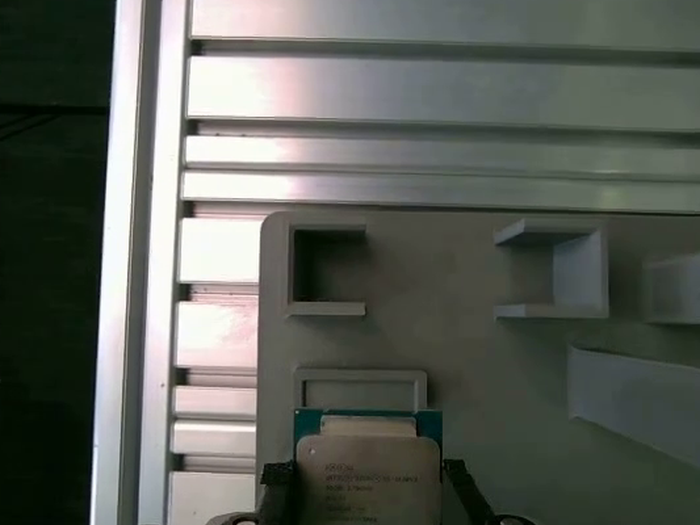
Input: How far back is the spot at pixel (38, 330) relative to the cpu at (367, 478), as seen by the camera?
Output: 91.6 centimeters
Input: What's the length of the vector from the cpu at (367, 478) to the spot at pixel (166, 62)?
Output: 21.4 centimeters
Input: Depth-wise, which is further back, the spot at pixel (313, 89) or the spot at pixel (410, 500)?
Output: the spot at pixel (313, 89)
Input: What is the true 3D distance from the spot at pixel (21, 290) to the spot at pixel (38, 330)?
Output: 9.2 centimeters
